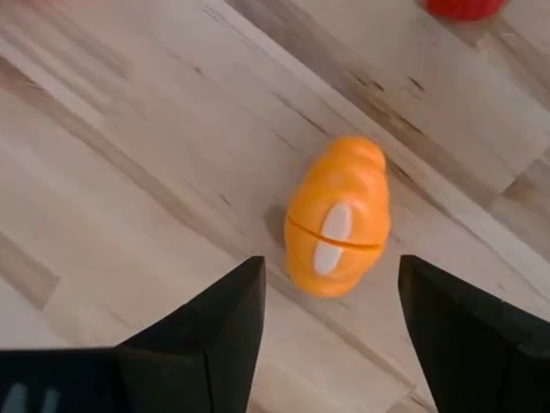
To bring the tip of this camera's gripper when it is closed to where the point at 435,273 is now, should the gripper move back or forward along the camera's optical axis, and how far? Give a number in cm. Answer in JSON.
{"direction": "back", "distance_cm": 2.1}

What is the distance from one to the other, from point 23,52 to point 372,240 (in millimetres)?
192

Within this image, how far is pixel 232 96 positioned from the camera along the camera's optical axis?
0.169m

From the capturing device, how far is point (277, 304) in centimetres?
19.4

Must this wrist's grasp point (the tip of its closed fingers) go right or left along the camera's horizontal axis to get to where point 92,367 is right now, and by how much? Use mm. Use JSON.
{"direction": "left", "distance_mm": 36}

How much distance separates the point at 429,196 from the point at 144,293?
0.525 ft

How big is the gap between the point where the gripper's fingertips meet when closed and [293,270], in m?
0.050

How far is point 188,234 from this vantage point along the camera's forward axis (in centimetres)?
19.6

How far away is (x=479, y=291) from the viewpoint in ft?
0.250

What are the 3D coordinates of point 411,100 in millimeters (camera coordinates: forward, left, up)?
(149, -57, 44)

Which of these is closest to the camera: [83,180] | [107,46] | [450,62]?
[450,62]

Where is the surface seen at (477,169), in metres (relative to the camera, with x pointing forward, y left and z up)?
(0.150, -0.085, 0.016)

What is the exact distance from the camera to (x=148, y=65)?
6.93 inches

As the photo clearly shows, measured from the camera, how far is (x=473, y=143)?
0.484 feet

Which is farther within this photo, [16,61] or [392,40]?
[16,61]

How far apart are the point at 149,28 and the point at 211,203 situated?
8.4cm

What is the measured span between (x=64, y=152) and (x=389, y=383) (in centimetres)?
20.9

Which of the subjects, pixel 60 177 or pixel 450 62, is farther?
pixel 60 177

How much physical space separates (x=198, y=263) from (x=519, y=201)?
0.508 feet

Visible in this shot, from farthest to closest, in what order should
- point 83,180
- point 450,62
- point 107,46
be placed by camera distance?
point 83,180
point 107,46
point 450,62

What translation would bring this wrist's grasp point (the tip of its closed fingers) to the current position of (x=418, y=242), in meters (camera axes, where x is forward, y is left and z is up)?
(0.057, -0.047, 0.002)

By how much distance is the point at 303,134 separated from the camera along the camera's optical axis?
6.52 inches

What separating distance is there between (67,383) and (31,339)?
26.1cm

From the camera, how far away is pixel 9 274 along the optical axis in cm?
23.8

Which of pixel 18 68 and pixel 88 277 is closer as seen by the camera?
pixel 18 68

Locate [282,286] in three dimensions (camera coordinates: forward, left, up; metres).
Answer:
(0.190, -0.004, -0.041)

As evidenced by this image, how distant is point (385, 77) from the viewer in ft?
0.492
